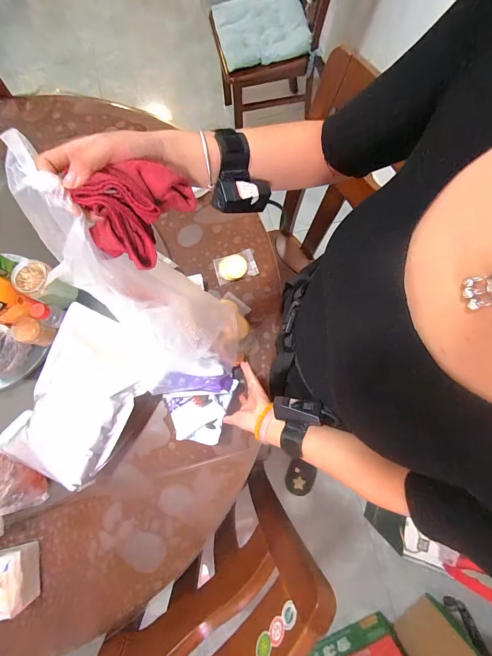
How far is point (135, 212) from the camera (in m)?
0.26
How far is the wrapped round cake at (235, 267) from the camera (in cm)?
69.4
